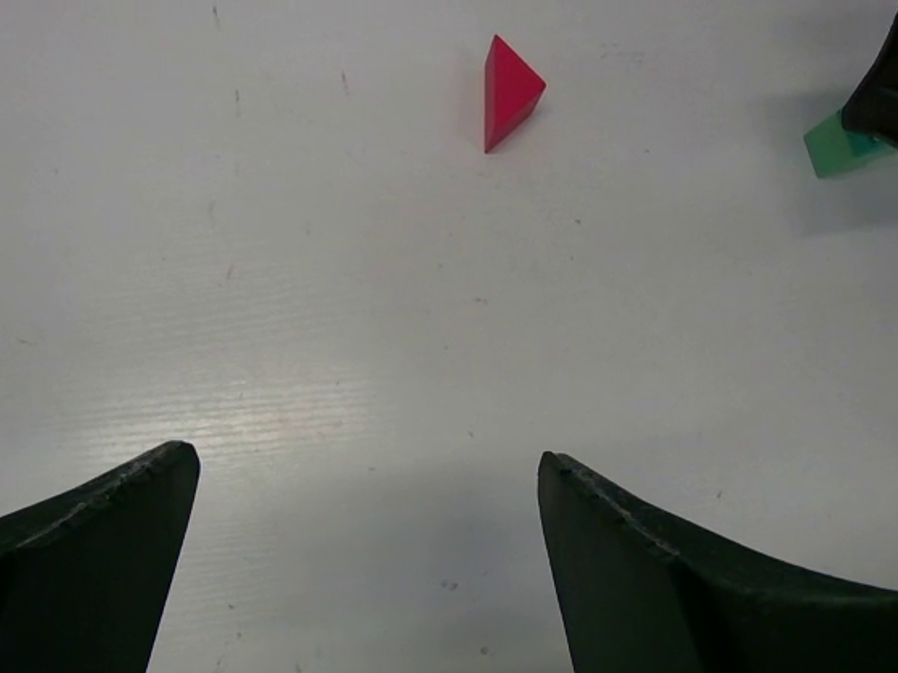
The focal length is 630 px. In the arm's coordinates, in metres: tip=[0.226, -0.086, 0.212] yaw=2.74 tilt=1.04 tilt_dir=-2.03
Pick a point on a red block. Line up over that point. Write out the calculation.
Red block: at (514, 87)
Spot straight below the gripper: (345, 477)
Offset right in the picture ≈ 0.089 m
Offset up in the picture ≈ 0.215 m
Picture right, in the arm's axes = (cos(yaw), sin(yaw)) = (cos(2.74), sin(2.74)) = (-0.920, 0.391)
Picture up, in the arm's axes = (-sin(yaw), cos(yaw)) = (-0.391, -0.920)
Move = offset right * picture right + offset up * picture up = 0.089 * (-0.920, 0.391) + 0.215 * (-0.391, -0.920) = (-0.166, -0.163) m
New position = tip + move = (0.226, -0.086) + (-0.166, -0.163) = (0.060, -0.249) m
Distance to move = sqrt((-0.166)^2 + (-0.163)^2) = 0.233 m
Lined up already (within 0.02 m)? 0.233 >= 0.02, so no
